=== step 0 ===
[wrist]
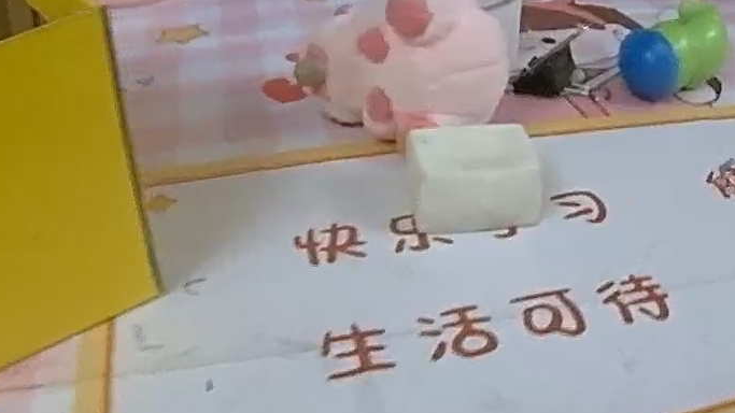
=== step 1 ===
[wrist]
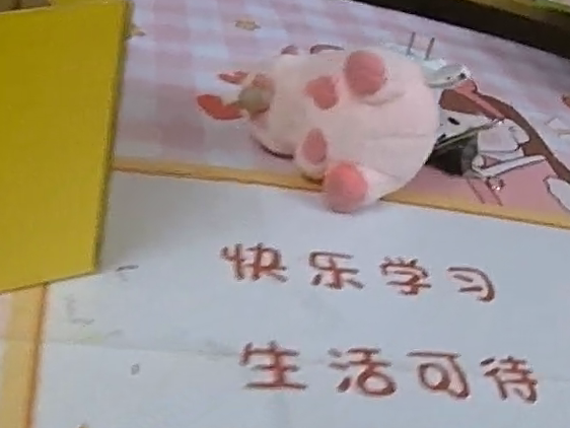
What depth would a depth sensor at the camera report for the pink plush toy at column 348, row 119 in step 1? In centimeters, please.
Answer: 36.1
